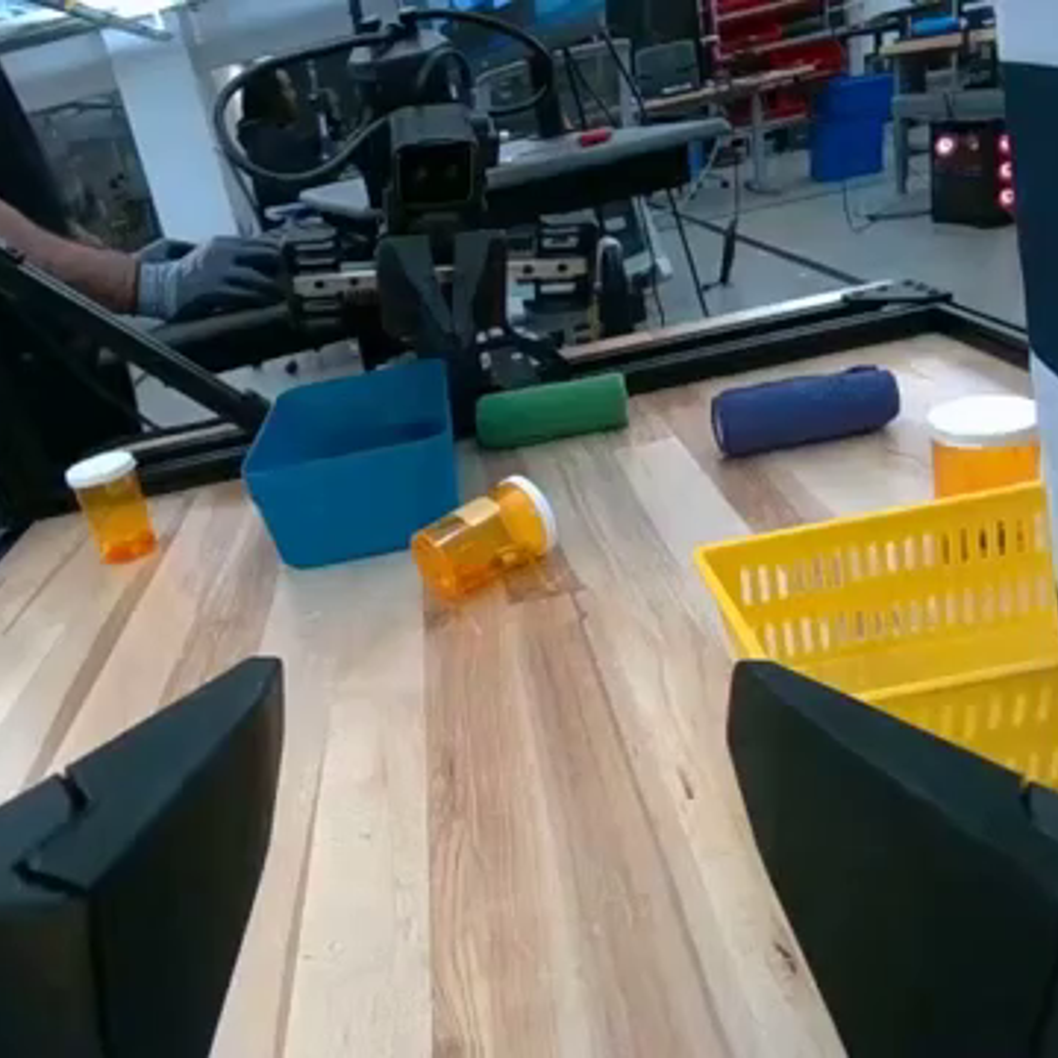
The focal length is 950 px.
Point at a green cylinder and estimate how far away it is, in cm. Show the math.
Position in the image: (556, 409)
Edges: (478, 426), (628, 397)
Span in the image = √((628 − 478)² + (426 − 397)²) = 153 px
Actual span ≈ 11.0 cm
Distance = focal length × actual span ÷ span in the image = 950 × 11.0 ÷ 153 = 68.3 cm
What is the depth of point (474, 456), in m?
0.699
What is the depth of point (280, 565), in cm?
59.3
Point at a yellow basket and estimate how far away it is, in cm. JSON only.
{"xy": [897, 601], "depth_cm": 37.2}
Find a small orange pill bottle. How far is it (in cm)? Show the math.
Position in the image: (492, 533)
Edges: (420, 572), (548, 505)
Span in the image = √((548 − 420)² + (572 − 505)²) = 144 px
Actual span ≈ 7.8 cm
Distance = focal length × actual span ÷ span in the image = 950 × 7.8 ÷ 144 = 51.5 cm
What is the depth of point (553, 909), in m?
0.301
